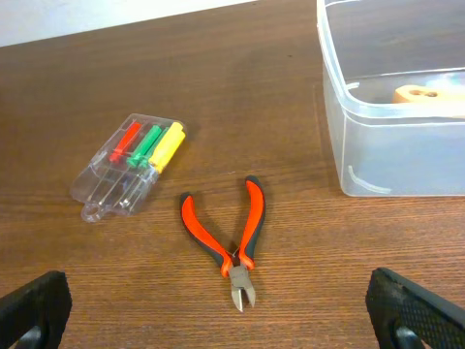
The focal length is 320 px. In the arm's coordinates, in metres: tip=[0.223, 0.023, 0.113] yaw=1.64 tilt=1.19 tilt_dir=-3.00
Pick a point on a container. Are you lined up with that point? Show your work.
Container: pixel (440, 144)
Going straight down, the gripper lands: below the image
Offset right in the image: about 0.123 m
Offset up in the image: about 0.097 m
Image right, in the arm's axes = (cos(yaw), sin(yaw)) = (cos(1.64), sin(1.64)) = (-0.069, 0.998)
Image up, in the arm's axes = (-sin(yaw), cos(yaw)) = (-0.998, -0.069)
Move = offset right * image right + offset up * image up = 0.123 * (-0.069, 0.998) + 0.097 * (-0.998, -0.069) = (-0.105, 0.116) m
Goal = tip + move = (0.223, 0.023) + (-0.105, 0.116) = (0.118, 0.139) m
Distance to move = sqrt((-0.105)^2 + 0.116^2) = 0.156 m
Lined up (within 0.02 m)? 0.156 >= 0.02, so no
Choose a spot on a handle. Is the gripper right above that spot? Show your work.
Handle: pixel (201, 236)
Going straight down, the gripper lands: below the image
Offset right in the image: about -0.033 m
Offset up in the image: about 0.087 m
Image right, in the arm's axes = (cos(yaw), sin(yaw)) = (cos(1.64), sin(1.64)) = (-0.069, 0.998)
Image up, in the arm's axes = (-sin(yaw), cos(yaw)) = (-0.998, -0.069)
Move = offset right * image right + offset up * image up = -0.033 * (-0.069, 0.998) + 0.087 * (-0.998, -0.069) = (-0.085, -0.039) m
Goal = tip + move = (0.223, 0.023) + (-0.085, -0.039) = (0.138, -0.016) m
Distance to move = sqrt((-0.085)^2 + (-0.039)^2) = 0.094 m
Lined up (within 0.02 m)? 0.094 >= 0.02, so no
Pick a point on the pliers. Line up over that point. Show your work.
Pliers: pixel (232, 270)
Going straight down, the gripper lands: below the image
Offset right in the image: about -0.011 m
Offset up in the image: about 0.058 m
Image right, in the arm's axes = (cos(yaw), sin(yaw)) = (cos(1.64), sin(1.64)) = (-0.069, 0.998)
Image up, in the arm's axes = (-sin(yaw), cos(yaw)) = (-0.998, -0.069)
Move = offset right * image right + offset up * image up = -0.011 * (-0.069, 0.998) + 0.058 * (-0.998, -0.069) = (-0.057, -0.015) m
Goal = tip + move = (0.223, 0.023) + (-0.057, -0.015) = (0.166, 0.008) m
Distance to move = sqrt((-0.057)^2 + (-0.015)^2) = 0.059 m
Lined up before the move (within 0.02 m)? 0.059 >= 0.02, so no
